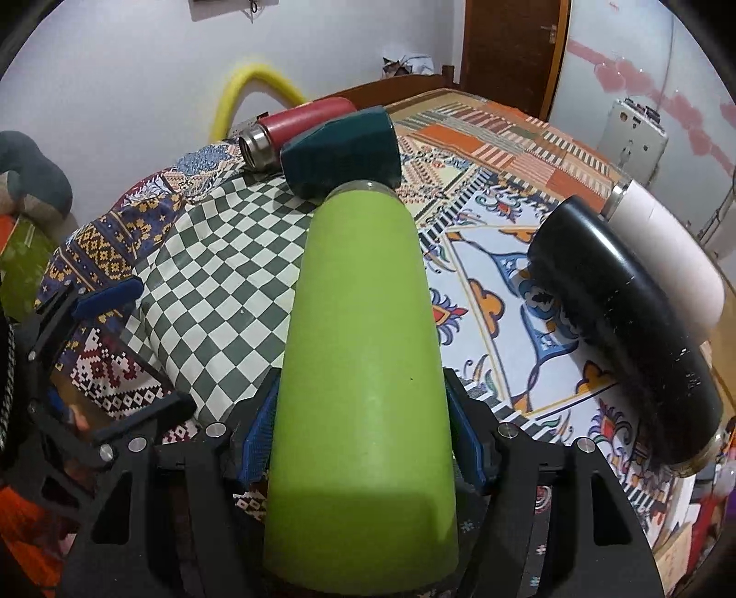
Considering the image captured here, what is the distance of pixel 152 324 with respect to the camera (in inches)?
6.39

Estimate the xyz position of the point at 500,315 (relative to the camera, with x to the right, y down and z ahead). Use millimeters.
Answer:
(86, 6, 160)

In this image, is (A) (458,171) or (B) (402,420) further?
(A) (458,171)

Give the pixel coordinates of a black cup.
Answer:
(626,322)

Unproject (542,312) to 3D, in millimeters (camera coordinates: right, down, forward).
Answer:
(121, 5, 160)

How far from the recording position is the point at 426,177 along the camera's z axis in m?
0.25

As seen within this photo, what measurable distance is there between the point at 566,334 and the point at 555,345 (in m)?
0.01

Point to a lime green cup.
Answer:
(364, 350)

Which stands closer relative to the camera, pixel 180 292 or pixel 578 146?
pixel 180 292

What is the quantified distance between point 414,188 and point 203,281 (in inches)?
7.61

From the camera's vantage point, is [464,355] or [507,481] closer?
[507,481]

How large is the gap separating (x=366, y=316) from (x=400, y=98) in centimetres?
108.0

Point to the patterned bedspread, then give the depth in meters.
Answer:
[488, 285], 0.174 meters

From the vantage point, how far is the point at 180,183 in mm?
392

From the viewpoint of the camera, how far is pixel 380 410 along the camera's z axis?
0.245ft

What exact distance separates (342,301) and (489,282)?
12.0cm

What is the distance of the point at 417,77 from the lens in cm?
83.5

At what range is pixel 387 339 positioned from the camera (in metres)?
0.09

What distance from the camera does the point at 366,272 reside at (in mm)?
107

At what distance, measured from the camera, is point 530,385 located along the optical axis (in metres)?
0.13

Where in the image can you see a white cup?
(667, 249)
